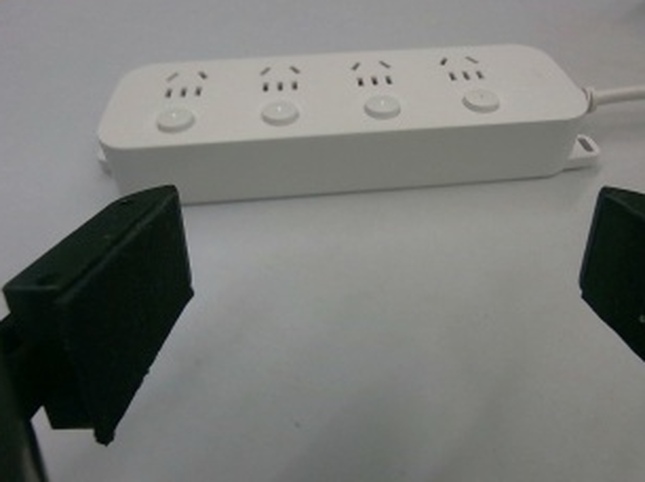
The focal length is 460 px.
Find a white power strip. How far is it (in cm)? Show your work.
Pixel: (359, 121)
Endpoints: (99, 137), (586, 110)
Apparent size = √((586 − 99)² + (137 − 110)²) = 488 px
Physical size ≈ 19.6 cm
Depth = focal length × physical size / apparent size = 460 × 19.6 / 488 = 18.5 cm
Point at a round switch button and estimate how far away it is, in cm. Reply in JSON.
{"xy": [481, 99], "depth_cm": 19.2}
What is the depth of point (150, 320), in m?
0.08
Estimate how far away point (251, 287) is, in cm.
16.6
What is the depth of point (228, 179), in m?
0.19
